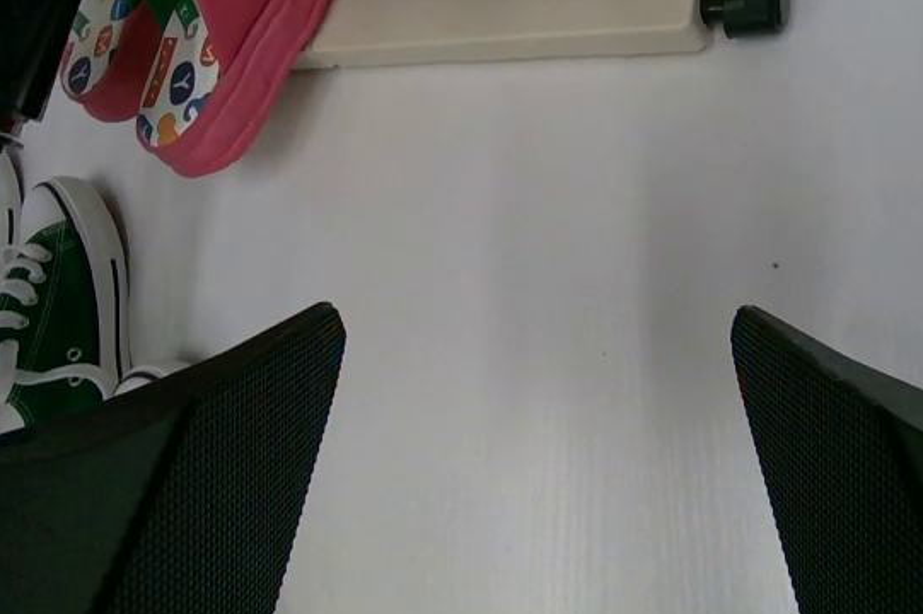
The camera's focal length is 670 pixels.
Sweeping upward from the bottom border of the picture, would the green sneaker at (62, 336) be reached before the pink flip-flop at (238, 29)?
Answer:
yes
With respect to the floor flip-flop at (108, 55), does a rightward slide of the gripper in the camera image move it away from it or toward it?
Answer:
away from it
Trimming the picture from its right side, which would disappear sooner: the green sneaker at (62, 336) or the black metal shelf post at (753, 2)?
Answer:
the black metal shelf post
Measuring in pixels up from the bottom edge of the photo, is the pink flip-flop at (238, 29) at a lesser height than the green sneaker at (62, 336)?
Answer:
no
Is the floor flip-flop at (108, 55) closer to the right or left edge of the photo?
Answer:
left
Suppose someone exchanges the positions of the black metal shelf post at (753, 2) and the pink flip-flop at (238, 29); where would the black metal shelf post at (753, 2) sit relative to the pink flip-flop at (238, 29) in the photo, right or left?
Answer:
left
